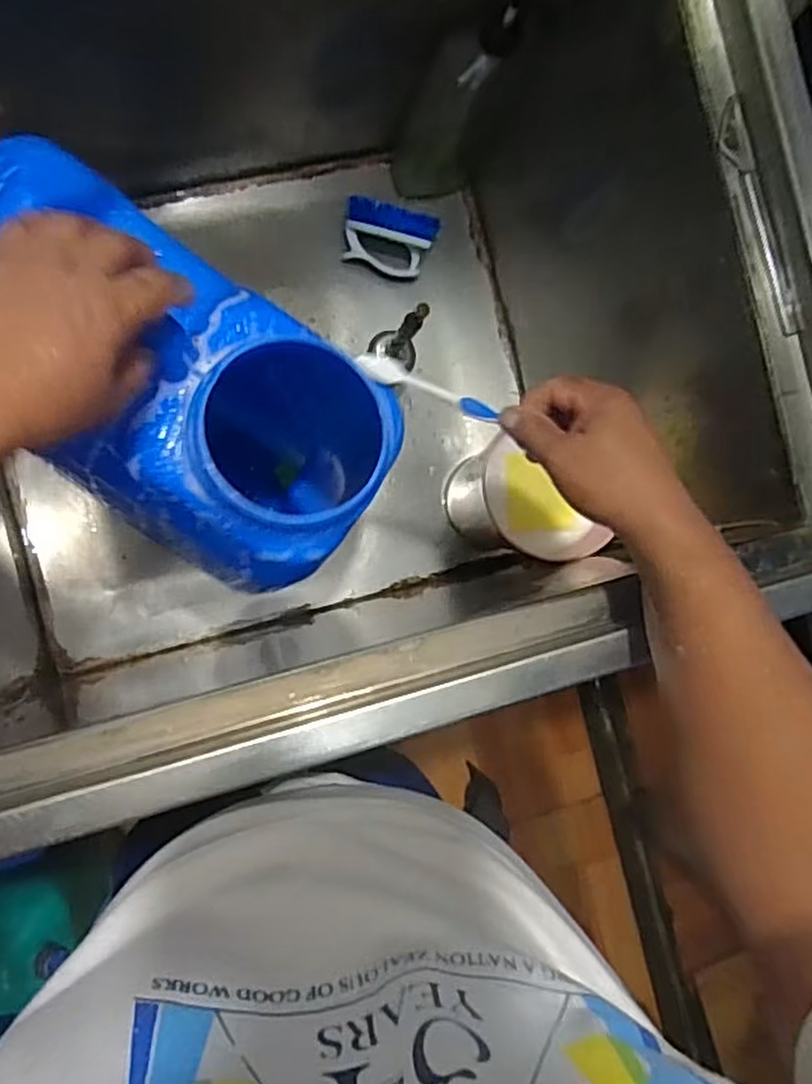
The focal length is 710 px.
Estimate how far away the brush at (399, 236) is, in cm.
83.7
